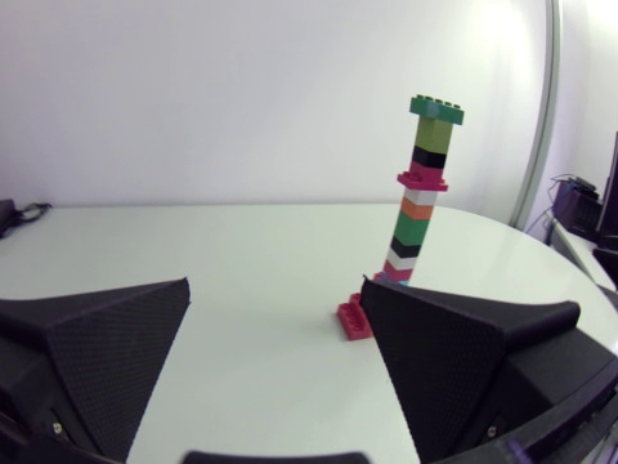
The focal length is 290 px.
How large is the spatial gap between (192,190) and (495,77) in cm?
115.1

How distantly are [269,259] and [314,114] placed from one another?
0.40 meters

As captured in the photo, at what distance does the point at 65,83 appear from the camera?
17.58 inches

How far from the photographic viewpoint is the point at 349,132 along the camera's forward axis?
77.2 cm

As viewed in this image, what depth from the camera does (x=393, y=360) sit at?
0.09 m

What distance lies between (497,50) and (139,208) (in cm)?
134.8

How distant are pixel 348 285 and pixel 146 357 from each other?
1.559 ft

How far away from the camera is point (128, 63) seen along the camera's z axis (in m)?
0.49

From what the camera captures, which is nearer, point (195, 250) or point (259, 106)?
point (195, 250)

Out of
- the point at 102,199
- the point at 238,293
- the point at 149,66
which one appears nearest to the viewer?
the point at 238,293

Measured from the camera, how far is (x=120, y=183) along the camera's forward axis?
24.73 inches

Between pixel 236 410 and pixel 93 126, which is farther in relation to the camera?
pixel 93 126

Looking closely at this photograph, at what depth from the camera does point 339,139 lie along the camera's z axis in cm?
77.4

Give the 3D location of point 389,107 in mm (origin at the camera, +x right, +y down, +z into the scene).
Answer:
(243, -354, 776)

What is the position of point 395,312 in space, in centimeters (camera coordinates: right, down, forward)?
(2.9, 2.6, 9.0)

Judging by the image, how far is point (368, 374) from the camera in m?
0.36

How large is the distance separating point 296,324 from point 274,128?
0.49 meters

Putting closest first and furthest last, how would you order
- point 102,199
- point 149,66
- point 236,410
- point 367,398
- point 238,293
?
point 236,410 → point 367,398 → point 238,293 → point 149,66 → point 102,199

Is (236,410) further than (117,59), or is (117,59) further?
(117,59)

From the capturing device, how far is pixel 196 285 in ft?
1.51

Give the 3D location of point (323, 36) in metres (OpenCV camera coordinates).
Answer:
(0.051, -0.484, 0.616)

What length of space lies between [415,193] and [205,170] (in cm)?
53.9

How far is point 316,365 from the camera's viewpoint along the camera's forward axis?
0.36m
